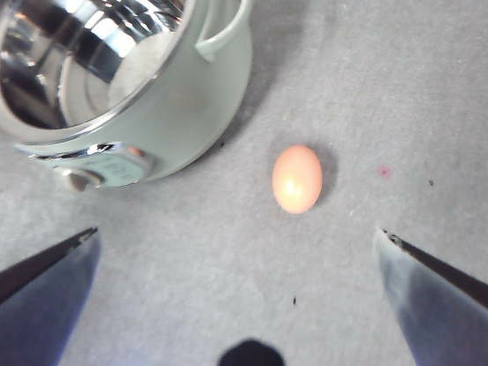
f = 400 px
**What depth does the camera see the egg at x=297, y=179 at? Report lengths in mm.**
It's about 329mm away.

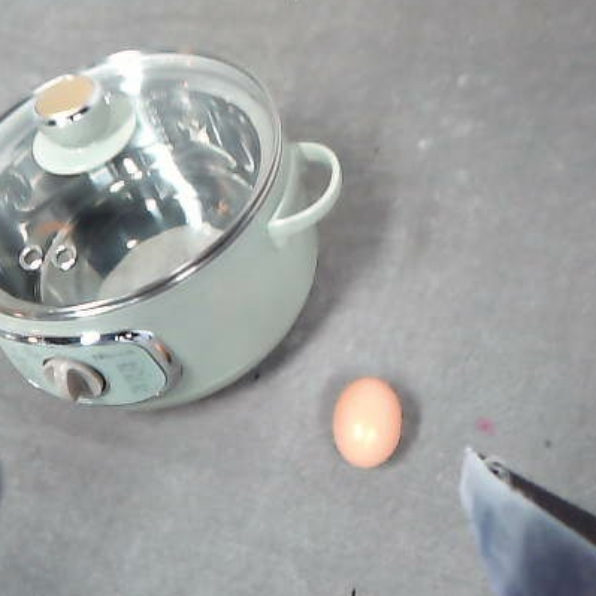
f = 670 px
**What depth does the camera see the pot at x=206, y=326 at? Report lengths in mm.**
It's about 411mm away.

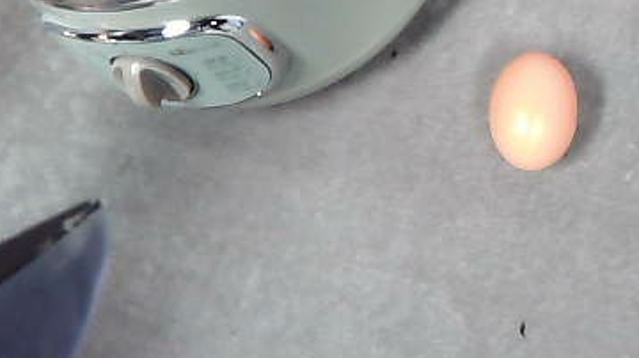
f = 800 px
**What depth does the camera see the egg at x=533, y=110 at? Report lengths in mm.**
It's about 375mm away.

